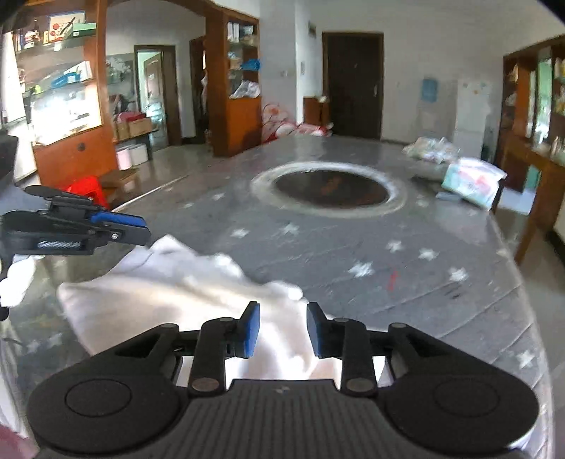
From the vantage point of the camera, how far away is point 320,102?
144.32 inches

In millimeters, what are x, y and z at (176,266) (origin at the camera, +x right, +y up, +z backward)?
(-112, -24, -261)

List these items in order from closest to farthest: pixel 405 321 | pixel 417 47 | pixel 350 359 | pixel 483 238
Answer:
pixel 350 359 → pixel 405 321 → pixel 483 238 → pixel 417 47

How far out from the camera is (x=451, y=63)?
2668 mm

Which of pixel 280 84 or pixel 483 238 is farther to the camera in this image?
pixel 280 84

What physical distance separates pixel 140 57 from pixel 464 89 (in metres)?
5.266

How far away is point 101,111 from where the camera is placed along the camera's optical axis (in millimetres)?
1556

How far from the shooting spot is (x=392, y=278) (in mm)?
266

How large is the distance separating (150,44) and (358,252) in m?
5.009

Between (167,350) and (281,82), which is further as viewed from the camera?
(281,82)

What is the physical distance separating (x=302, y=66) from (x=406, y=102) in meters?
1.736

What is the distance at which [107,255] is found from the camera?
1.019 feet

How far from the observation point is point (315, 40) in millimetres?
3371

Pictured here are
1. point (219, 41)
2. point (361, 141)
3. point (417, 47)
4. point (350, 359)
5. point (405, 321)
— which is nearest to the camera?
point (350, 359)

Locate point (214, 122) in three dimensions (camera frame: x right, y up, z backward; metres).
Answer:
(-0.928, 1.660, -3.220)

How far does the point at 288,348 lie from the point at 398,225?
0.274 meters

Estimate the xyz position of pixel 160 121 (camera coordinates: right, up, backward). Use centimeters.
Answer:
(-229.5, 229.6, -416.2)

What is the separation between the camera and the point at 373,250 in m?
0.310

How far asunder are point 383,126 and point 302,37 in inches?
77.59

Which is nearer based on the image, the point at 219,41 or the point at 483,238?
the point at 483,238

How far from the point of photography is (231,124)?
10.541 feet

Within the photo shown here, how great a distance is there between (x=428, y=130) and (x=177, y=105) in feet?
14.348

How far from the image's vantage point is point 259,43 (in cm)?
308.7
